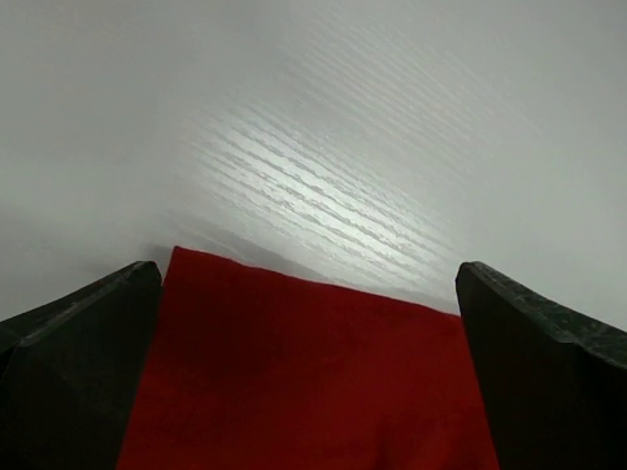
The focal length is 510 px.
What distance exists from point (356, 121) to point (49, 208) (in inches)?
4.82

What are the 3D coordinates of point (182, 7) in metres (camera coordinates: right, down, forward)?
(-0.049, -0.085, 0.187)

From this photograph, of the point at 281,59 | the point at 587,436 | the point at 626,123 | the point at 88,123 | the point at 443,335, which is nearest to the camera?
the point at 587,436

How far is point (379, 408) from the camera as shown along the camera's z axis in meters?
0.213

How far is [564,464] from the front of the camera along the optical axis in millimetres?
86

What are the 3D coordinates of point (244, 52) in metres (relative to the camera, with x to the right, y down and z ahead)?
(-0.027, -0.071, 0.196)

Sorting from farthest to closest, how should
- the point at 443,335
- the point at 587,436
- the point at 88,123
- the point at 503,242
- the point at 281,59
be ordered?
the point at 503,242, the point at 443,335, the point at 281,59, the point at 88,123, the point at 587,436

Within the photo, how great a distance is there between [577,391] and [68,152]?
16.7 cm

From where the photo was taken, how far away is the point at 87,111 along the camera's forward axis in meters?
0.177

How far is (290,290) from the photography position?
0.198 meters

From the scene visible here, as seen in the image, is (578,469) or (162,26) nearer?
(578,469)

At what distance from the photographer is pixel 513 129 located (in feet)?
0.813

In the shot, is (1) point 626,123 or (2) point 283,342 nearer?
(2) point 283,342

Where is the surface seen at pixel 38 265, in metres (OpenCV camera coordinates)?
(-0.093, 0.010, 0.174)

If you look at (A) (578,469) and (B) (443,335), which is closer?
(A) (578,469)

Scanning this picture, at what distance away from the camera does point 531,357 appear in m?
0.098

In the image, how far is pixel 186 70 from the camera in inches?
7.42

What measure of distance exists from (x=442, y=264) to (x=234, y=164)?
0.107m

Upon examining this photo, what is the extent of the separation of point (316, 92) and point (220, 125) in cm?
4.3

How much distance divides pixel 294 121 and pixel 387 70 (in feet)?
0.165

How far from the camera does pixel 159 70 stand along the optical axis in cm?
18.5

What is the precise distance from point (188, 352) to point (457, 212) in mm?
135

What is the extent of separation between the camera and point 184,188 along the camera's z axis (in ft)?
0.626
